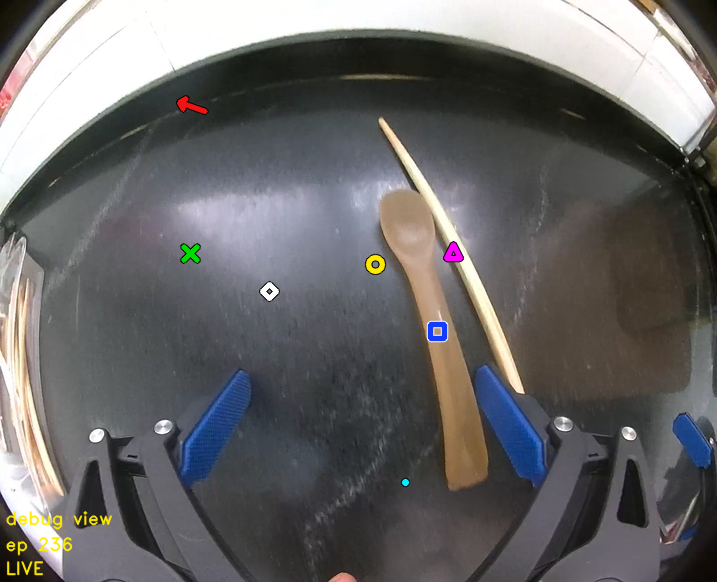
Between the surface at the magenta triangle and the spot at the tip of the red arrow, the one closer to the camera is the surface at the magenta triangle.
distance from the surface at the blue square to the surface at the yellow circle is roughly 1.6 inches
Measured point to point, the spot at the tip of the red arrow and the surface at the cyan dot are 12.7 inches apart.
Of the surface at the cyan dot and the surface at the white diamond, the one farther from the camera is the surface at the white diamond.
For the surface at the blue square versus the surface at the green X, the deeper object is the surface at the green X.
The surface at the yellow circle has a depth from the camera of 4.9 inches.
